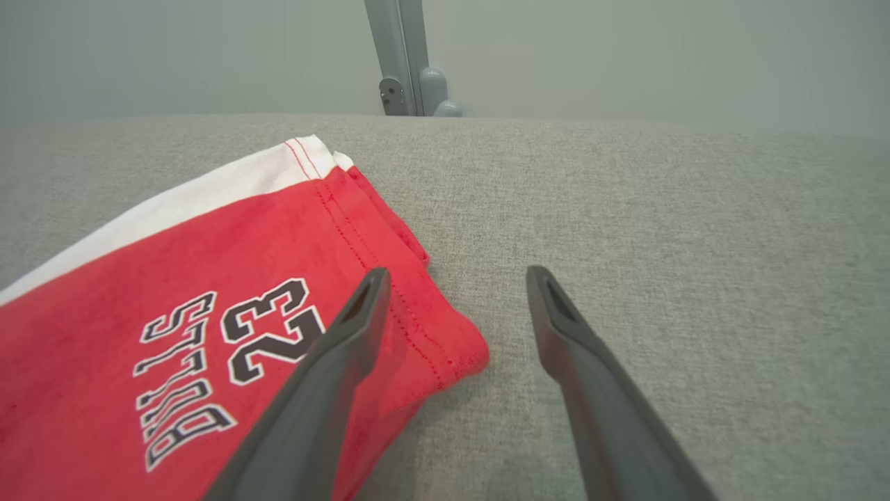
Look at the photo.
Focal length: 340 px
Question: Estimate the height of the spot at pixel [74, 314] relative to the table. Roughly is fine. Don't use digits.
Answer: nineteen millimetres

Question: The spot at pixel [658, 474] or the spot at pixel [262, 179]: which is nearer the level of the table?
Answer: the spot at pixel [262, 179]

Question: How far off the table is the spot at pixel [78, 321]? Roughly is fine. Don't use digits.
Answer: eighteen millimetres

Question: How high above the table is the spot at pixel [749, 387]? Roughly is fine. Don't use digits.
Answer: zero millimetres

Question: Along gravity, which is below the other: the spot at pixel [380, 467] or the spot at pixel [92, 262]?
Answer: the spot at pixel [380, 467]

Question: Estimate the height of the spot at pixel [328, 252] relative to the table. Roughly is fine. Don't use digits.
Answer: fifteen millimetres

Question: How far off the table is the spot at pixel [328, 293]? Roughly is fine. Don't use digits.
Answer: sixteen millimetres

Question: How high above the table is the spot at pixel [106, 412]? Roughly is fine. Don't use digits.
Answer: fifteen millimetres

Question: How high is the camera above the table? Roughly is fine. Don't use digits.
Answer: one hundred twenty-four millimetres

